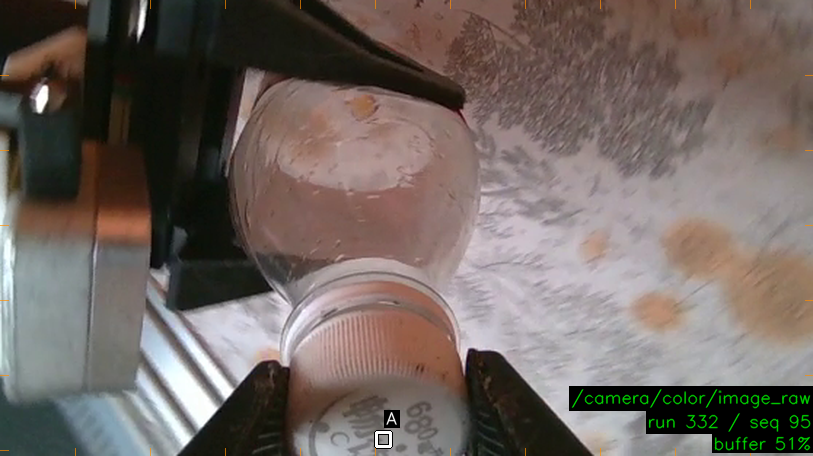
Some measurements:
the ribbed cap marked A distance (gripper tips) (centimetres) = 1.7
